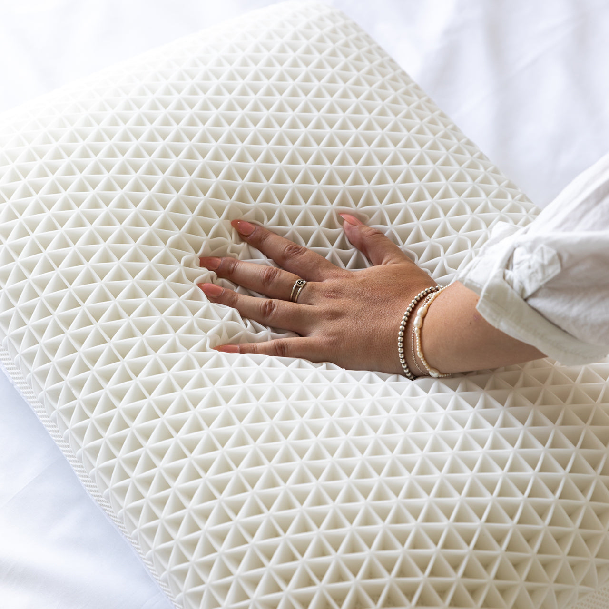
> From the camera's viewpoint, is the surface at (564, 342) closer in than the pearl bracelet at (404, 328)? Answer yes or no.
yes
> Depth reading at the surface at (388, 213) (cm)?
approx. 73.9 cm
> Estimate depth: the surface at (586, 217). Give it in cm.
approx. 55.3 cm
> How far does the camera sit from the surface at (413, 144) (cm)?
approx. 75.3 cm
